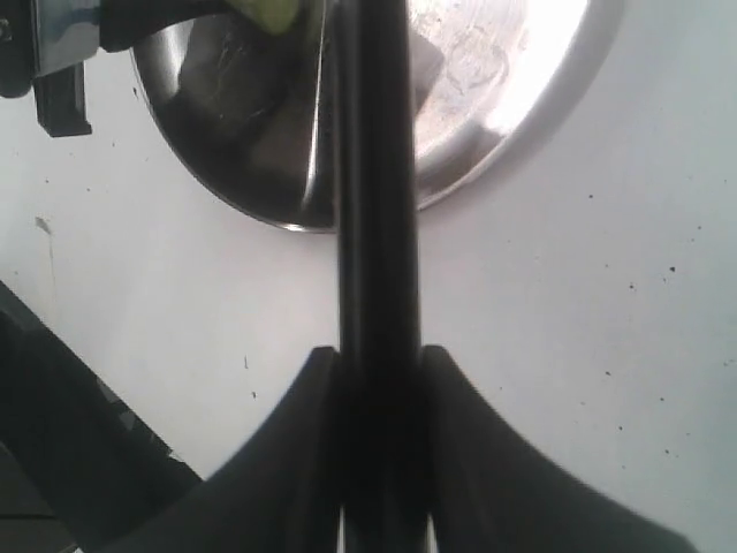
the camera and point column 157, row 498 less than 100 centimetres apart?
yes
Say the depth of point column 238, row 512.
7 centimetres
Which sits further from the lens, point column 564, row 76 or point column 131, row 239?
point column 131, row 239
